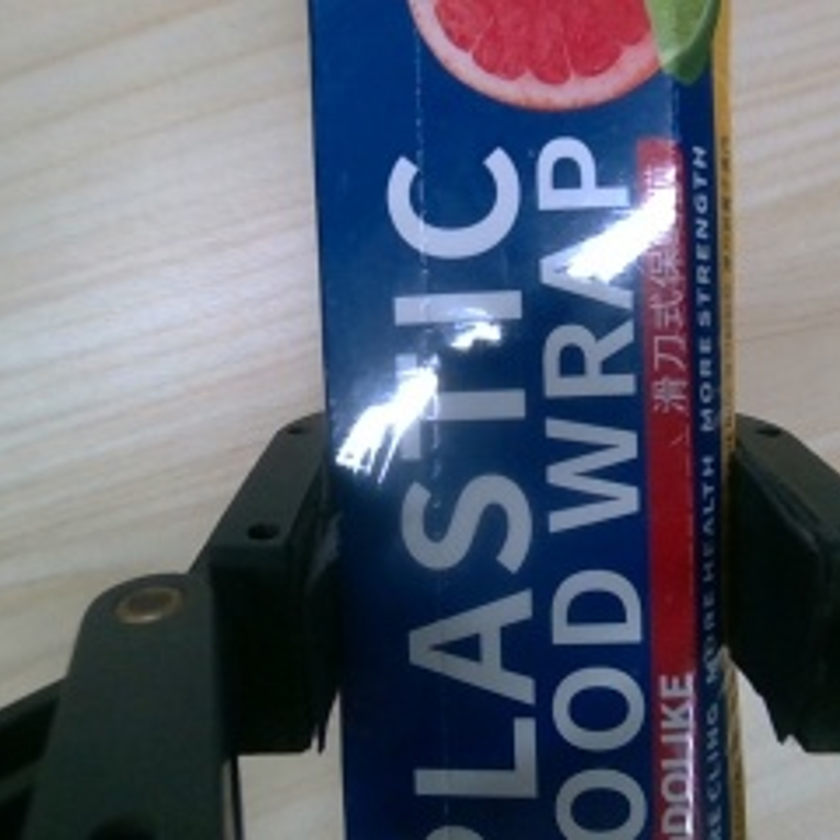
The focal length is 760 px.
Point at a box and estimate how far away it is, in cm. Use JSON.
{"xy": [523, 113], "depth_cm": 8.4}
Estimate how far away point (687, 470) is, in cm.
8.4
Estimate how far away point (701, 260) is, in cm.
8.3
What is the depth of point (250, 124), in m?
0.169
